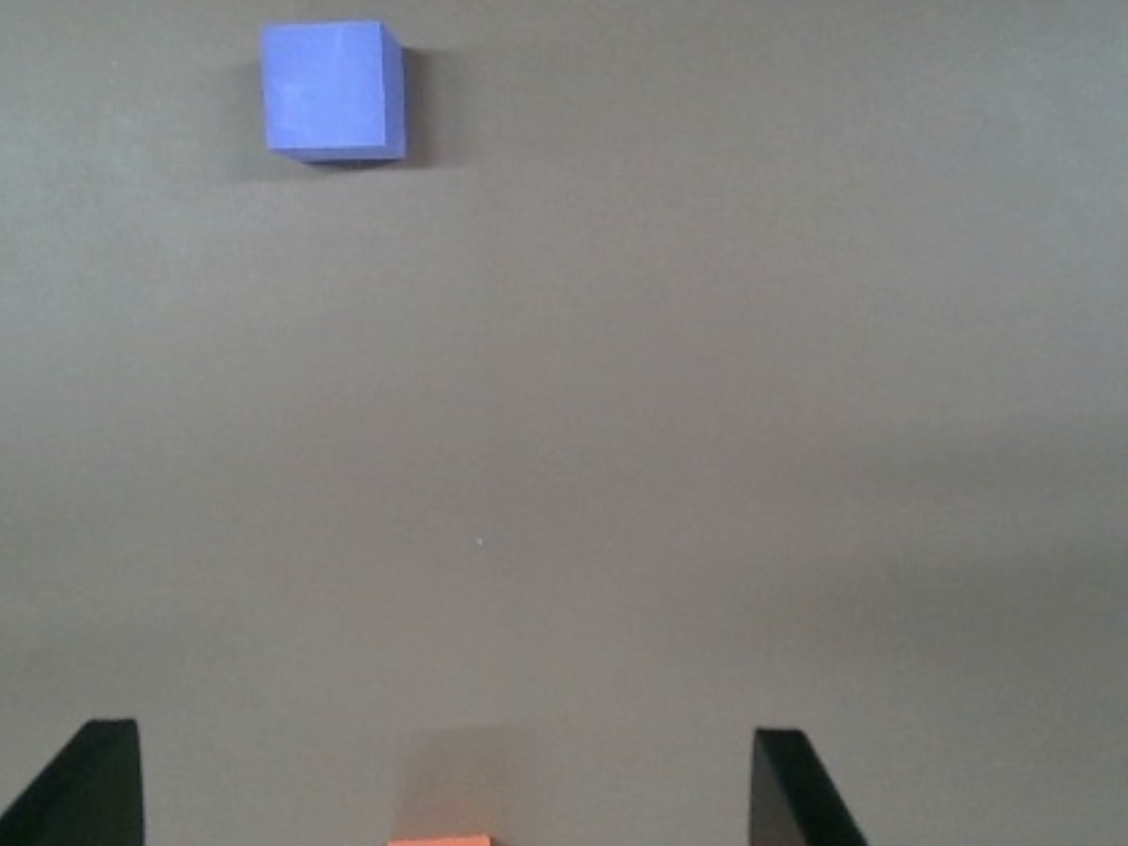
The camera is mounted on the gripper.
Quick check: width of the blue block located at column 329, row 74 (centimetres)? 6.7 cm
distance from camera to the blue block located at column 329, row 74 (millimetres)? 502 mm
